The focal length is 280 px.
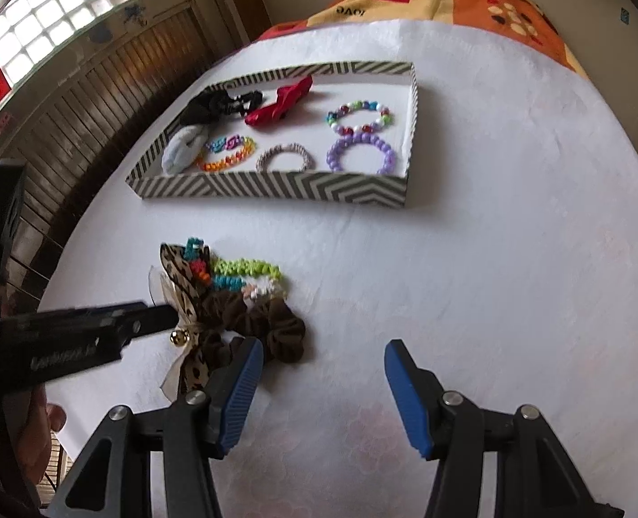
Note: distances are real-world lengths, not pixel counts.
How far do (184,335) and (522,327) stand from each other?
243 mm

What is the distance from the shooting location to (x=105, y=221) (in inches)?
12.29

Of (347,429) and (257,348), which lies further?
(347,429)

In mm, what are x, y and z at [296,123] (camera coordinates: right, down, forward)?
(-26, -161, 297)

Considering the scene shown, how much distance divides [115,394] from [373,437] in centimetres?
23.1

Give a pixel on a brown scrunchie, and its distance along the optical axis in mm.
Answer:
[279,325], 167 mm

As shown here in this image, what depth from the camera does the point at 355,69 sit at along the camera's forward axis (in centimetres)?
30.6

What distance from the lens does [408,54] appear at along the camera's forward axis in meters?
0.295

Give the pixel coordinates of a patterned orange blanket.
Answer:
[423, 2]

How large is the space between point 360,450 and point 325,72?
16.54 inches

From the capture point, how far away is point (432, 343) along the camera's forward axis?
0.523 ft

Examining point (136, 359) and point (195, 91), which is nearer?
point (136, 359)

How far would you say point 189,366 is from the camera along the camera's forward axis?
0.526 feet

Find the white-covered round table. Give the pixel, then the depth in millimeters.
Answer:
[513, 259], 173 millimeters

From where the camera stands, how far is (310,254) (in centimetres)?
20.8

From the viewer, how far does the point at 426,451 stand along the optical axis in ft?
0.193

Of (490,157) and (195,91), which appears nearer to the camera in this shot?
(490,157)

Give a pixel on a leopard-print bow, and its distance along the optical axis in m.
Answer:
(182, 285), 0.185 m

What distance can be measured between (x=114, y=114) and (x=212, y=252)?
504 millimetres

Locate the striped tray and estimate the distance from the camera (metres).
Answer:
(266, 188), 0.232 metres

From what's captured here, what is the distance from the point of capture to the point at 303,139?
0.278m

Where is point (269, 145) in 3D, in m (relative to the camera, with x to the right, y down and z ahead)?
(-0.055, -0.127, 0.286)
